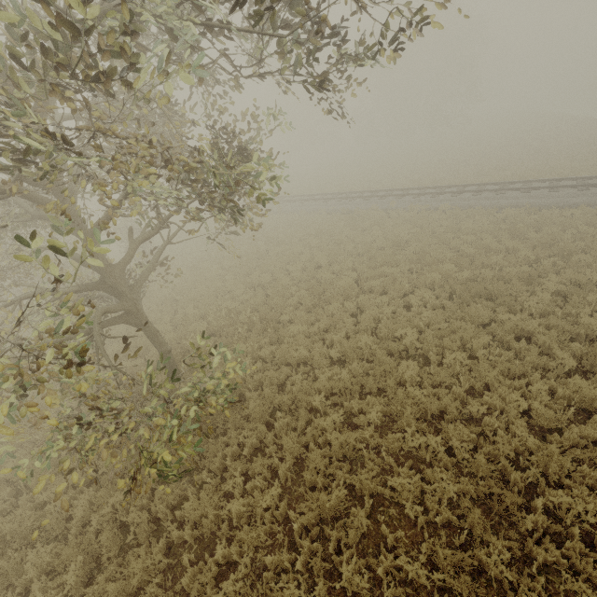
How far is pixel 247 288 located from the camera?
1454cm

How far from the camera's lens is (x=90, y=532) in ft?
20.8

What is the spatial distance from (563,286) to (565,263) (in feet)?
6.36

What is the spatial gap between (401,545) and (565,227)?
15.0 m

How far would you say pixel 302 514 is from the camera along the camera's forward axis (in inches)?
237

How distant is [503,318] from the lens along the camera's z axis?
9.05 metres

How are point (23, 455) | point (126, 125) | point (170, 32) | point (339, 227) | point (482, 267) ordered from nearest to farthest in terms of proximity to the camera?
point (126, 125)
point (170, 32)
point (23, 455)
point (482, 267)
point (339, 227)

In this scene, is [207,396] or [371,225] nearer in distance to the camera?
[207,396]

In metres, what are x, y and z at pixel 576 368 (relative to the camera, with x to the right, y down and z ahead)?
(7.07, 1.79, 7.58)

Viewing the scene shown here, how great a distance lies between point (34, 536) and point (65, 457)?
1.11 meters

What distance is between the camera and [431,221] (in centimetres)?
1644

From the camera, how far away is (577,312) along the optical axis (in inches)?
350

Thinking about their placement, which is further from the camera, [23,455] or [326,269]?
[326,269]

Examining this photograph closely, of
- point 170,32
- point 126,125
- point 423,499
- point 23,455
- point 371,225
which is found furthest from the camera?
point 371,225

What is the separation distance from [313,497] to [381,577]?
5.14 feet

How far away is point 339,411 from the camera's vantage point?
719cm

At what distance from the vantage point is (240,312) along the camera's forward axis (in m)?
13.0

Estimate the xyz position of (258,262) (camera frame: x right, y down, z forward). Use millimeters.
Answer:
(-2326, -2107, 17516)

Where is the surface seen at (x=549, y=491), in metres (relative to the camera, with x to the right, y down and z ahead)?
(4.44, 3.40, 5.27)

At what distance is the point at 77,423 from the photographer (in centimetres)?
493

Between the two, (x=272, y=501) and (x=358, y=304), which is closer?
(x=272, y=501)
